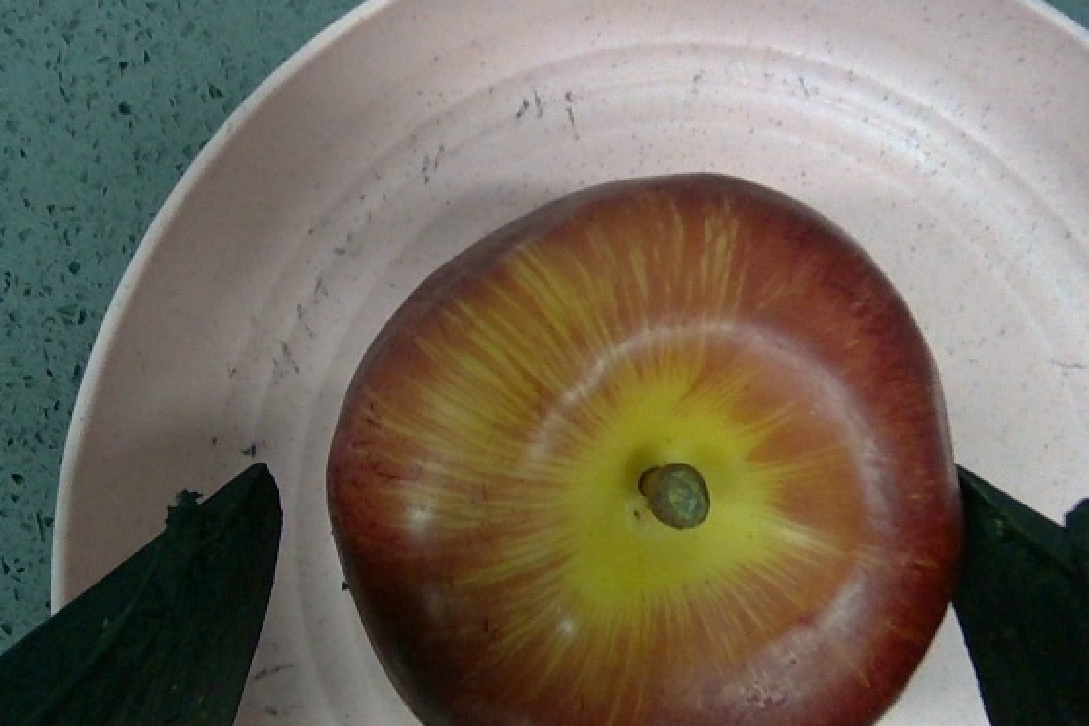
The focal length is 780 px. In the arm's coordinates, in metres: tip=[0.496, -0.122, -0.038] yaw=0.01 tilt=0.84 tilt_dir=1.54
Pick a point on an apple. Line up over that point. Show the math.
Apple: at (652, 496)
Spot straight below the gripper: (602, 492)
Gap right in the image ≈ 0.001 m
Gap up in the image ≈ -0.003 m
Image right, in the arm's axes = (cos(yaw), sin(yaw)) = (cos(0.01), sin(0.01)) = (1.000, 0.010)
Image up, in the arm's axes = (-sin(yaw), cos(yaw)) = (-0.010, 1.000)
Move = gap right * image right + gap up * image up = 0.001 * (1.000, 0.010) + (-0.003) * (-0.010, 1.000) = (0.001, -0.003) m
New position = tip + move = (0.496, -0.122) + (0.001, -0.003) = (0.497, -0.125) m
Distance to move = sqrt(0.001^2 + (-0.003)^2) = 0.003 m
Lined up already (within 0.02 m)? 0.003 < 0.02, so yes
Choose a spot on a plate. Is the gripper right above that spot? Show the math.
Plate: at (488, 127)
Spot straight below the gripper: (602, 492)
Gap right in the image ≈ -0.016 m
Gap up in the image ≈ 0.073 m
Image right, in the arm's axes = (cos(yaw), sin(yaw)) = (cos(0.01), sin(0.01)) = (1.000, 0.010)
Image up, in the arm's axes = (-sin(yaw), cos(yaw)) = (-0.010, 1.000)
Move = gap right * image right + gap up * image up = -0.016 * (1.000, 0.010) + 0.073 * (-0.010, 1.000) = (-0.017, 0.073) m
New position = tip + move = (0.496, -0.122) + (-0.017, 0.073) = (0.479, -0.049) m
Distance to move = sqrt((-0.017)^2 + 0.073^2) = 0.075 m
Lined up (within 0.02 m)? 0.075 >= 0.02, so no
